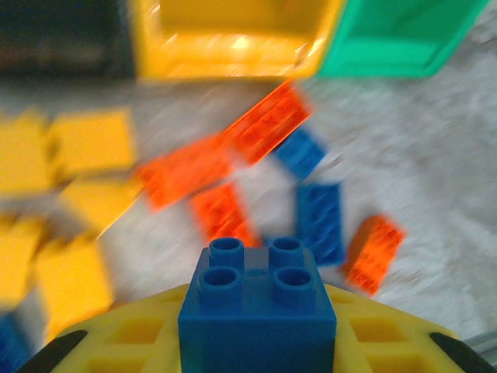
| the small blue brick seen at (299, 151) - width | 3 cm |
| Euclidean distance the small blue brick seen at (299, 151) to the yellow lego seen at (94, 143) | 14 cm |
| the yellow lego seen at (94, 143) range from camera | 17 cm |
